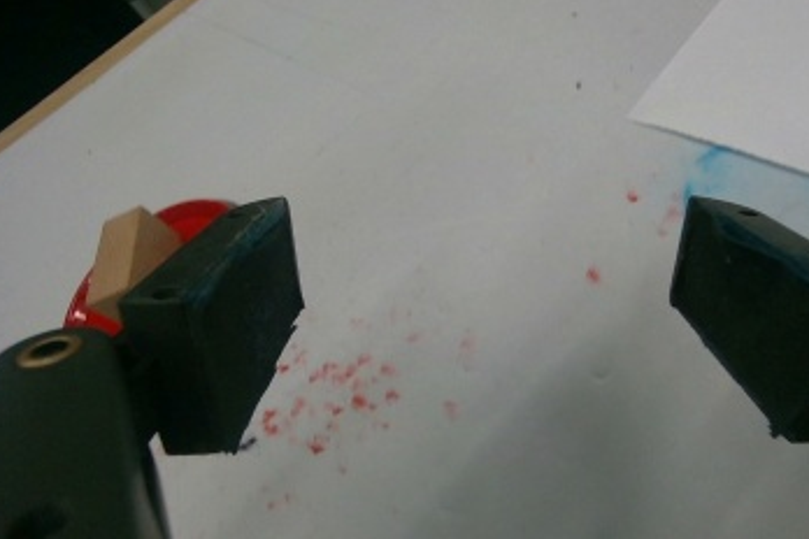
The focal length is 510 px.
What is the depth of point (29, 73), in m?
1.31
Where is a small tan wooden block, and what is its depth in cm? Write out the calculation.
Location: (140, 242)
Edges: (87, 303), (154, 219)
Apparent size = √((154 - 87)² + (303 - 219)²) = 107 px
Real size ≈ 3.3 cm
Distance = focal length × real size / apparent size = 510 × 3.3 / 107 = 15.7 cm
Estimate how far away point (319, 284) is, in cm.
17.3
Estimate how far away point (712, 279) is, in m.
0.09
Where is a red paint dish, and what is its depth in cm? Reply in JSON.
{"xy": [187, 217], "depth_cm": 19.4}
